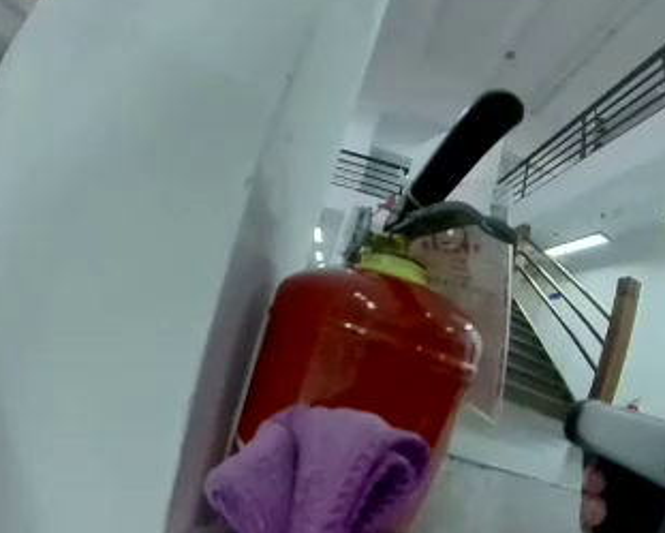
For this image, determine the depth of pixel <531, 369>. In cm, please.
239.3 centimeters
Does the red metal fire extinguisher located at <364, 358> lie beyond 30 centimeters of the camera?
no
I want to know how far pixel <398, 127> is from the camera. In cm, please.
643.2 centimeters
